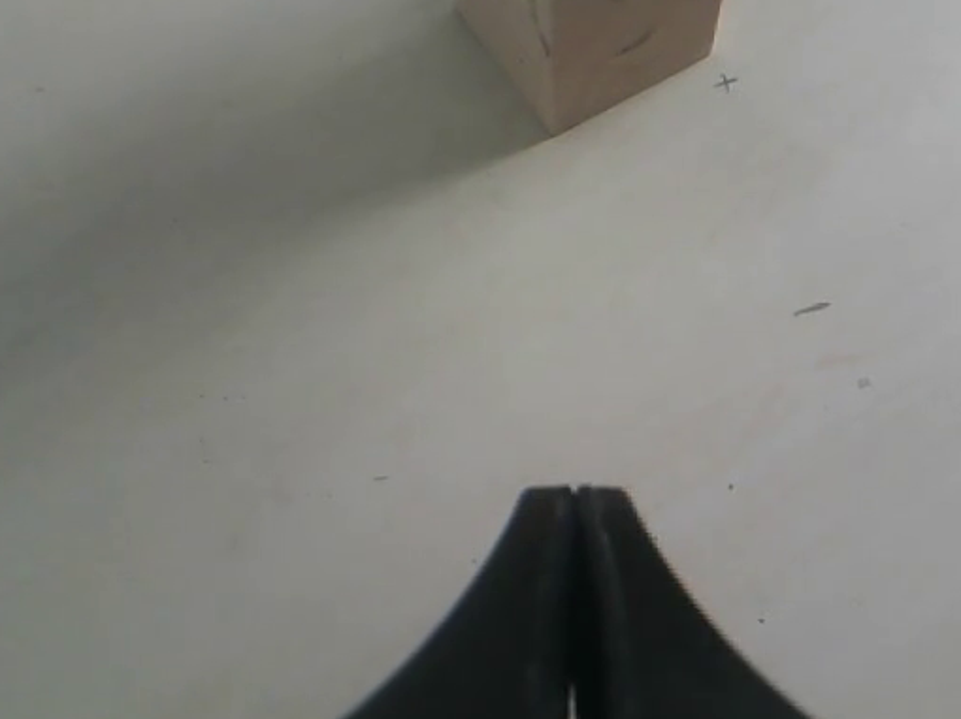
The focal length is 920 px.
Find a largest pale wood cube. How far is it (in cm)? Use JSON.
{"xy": [586, 31], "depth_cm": 32.4}
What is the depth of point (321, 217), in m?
0.354
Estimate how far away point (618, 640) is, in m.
0.081
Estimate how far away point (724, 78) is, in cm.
38.3
